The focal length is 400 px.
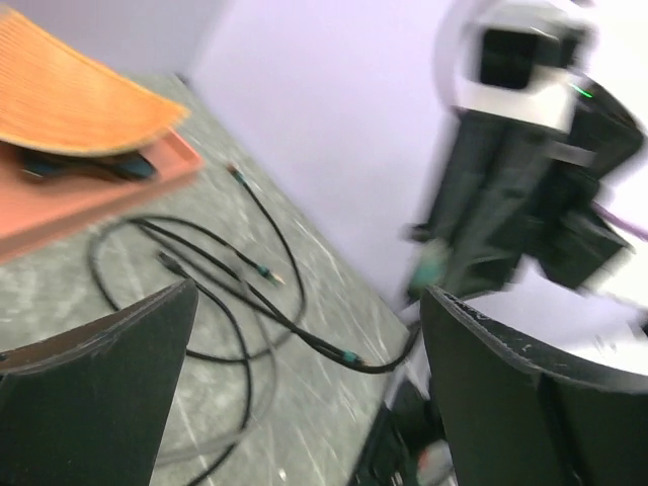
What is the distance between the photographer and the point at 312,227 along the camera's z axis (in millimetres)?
790

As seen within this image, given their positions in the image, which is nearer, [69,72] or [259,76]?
[69,72]

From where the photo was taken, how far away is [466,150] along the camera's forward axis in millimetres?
228

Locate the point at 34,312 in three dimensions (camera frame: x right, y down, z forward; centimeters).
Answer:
(-26.5, 6.2, 36.1)

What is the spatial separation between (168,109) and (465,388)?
514 millimetres

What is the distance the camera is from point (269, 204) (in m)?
0.742

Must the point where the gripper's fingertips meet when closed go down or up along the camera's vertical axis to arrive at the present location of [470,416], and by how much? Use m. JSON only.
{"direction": "down", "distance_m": 0.025}

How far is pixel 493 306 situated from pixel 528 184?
611mm

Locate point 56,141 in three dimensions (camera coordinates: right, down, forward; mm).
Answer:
(-282, -110, 415)

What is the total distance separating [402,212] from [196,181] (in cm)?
38.2

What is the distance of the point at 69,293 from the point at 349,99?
0.558 metres

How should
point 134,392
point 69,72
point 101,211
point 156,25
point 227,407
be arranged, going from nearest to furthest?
point 134,392 < point 227,407 < point 101,211 < point 69,72 < point 156,25

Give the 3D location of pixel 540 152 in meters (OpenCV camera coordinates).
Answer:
(0.118, -0.051, 0.213)

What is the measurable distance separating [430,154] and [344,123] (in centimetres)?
17.3

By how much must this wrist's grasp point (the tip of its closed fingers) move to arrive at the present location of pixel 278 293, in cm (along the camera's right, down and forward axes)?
(-6.0, 5.4, 44.9)

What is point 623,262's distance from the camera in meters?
0.323

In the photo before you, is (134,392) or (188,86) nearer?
(134,392)

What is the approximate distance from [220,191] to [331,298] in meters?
0.260

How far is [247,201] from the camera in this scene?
2.291ft

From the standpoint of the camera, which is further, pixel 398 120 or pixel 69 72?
pixel 398 120

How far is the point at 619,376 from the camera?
2.62 inches

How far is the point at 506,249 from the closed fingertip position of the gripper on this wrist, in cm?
14.4

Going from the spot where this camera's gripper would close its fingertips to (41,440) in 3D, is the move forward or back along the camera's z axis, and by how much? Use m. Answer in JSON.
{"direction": "back", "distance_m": 0.080}

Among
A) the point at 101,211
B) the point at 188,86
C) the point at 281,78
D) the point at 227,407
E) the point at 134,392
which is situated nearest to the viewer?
the point at 134,392

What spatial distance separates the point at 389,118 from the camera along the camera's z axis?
28.40 inches

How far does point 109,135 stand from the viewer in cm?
46.9

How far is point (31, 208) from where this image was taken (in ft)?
1.327
